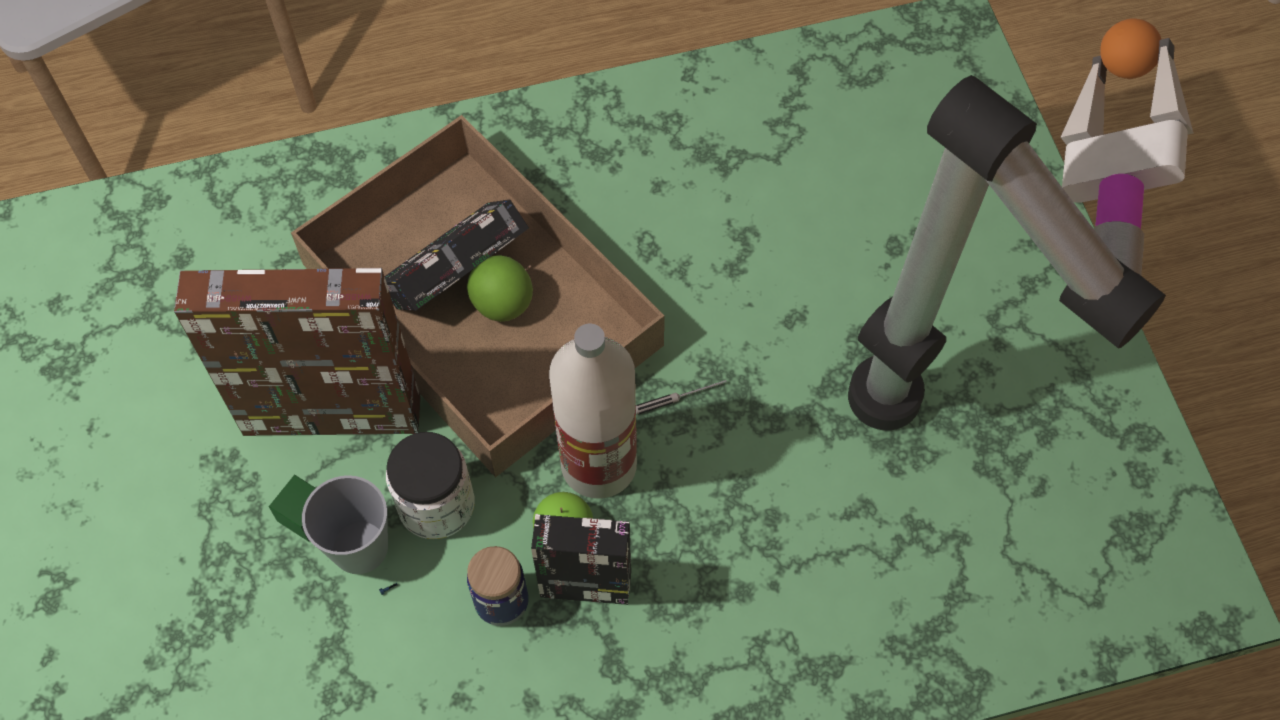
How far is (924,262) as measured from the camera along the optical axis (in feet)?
5.116

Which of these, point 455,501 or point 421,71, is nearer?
point 455,501

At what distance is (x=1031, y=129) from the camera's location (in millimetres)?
1395

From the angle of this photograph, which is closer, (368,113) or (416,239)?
(416,239)

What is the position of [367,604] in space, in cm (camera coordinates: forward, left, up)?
(174.7, 30.2, -27.1)

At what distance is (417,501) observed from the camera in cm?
168.5

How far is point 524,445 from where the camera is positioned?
1808 millimetres

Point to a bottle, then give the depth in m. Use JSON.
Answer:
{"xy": [595, 413], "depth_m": 1.600}

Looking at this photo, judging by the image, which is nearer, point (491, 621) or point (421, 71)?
point (491, 621)

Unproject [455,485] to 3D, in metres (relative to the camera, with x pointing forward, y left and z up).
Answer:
(1.695, 0.199, -0.135)

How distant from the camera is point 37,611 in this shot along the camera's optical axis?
174.5 cm

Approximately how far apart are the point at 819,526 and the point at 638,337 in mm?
299

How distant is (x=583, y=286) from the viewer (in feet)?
6.323

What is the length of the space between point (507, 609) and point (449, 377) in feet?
1.050

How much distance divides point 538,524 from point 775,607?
0.984ft

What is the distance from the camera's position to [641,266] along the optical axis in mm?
1943

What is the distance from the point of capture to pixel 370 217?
1.970 metres

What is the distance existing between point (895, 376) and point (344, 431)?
2.090 feet
